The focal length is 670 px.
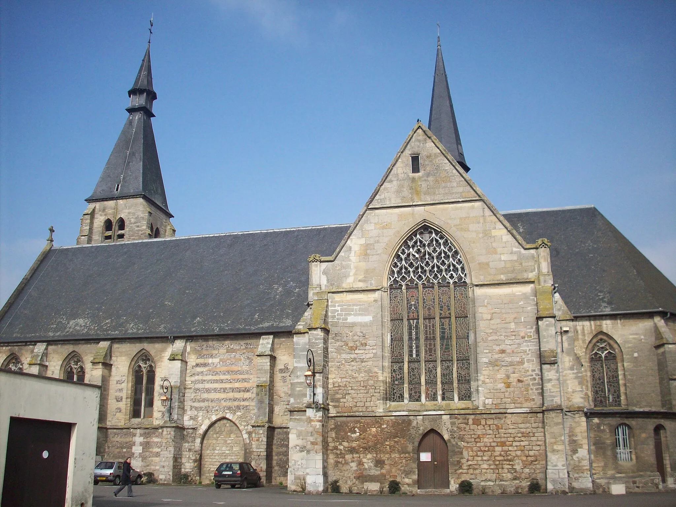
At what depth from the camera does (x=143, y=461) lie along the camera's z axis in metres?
26.9

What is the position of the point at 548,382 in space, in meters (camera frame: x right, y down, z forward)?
(6.00, 3.66, 19.12)

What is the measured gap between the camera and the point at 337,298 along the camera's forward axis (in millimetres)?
21672

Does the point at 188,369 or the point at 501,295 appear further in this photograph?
the point at 188,369

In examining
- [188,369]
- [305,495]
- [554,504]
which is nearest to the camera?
[554,504]

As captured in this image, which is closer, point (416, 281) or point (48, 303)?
point (416, 281)

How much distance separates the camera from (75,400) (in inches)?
527

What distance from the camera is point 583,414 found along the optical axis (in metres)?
19.1

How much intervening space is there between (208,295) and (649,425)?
18.4 metres

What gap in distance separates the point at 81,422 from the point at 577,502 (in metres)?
11.2

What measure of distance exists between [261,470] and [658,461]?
45.9ft

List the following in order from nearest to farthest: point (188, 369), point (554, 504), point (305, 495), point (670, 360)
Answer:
point (554, 504) → point (305, 495) → point (670, 360) → point (188, 369)

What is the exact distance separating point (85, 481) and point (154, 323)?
15823 millimetres

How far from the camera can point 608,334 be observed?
2481 centimetres

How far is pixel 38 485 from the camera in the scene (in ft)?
41.1

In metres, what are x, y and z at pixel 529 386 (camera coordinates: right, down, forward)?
(5.58, 3.88, 19.58)

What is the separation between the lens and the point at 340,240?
3103 centimetres

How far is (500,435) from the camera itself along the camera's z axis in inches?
763

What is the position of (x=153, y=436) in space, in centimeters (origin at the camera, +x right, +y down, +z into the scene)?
(-746, 742, 2716)

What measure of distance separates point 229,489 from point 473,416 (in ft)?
29.6

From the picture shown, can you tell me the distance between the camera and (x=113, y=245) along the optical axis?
35.9 metres

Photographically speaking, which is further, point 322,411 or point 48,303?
point 48,303

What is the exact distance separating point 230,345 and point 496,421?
1210 cm
